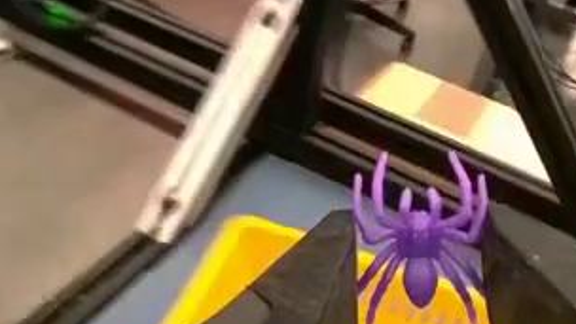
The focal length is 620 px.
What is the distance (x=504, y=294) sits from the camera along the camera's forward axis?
0.089 m

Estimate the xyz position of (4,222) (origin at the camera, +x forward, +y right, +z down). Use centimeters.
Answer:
(142.4, -61.3, 13.1)

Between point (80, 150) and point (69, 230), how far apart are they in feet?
0.918

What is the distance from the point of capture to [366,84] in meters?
0.482

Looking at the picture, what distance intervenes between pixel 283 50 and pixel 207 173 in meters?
0.081

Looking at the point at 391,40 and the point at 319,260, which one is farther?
the point at 391,40

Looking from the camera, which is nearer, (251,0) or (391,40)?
(391,40)

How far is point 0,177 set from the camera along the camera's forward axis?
1.528m

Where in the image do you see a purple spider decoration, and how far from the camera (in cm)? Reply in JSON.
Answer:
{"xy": [419, 237], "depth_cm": 10.6}

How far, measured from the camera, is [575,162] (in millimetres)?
306

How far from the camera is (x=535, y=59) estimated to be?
290 mm

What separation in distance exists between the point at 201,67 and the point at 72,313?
0.691 feet

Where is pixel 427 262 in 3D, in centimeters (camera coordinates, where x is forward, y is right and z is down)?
(10.7, 2.5, 1.8)

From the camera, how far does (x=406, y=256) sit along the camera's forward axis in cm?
10.8

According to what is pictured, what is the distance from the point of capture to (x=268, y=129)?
39.4 centimetres

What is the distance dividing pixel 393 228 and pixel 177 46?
38.4 cm

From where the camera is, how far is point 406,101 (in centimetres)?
47.7

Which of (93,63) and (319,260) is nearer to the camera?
(319,260)
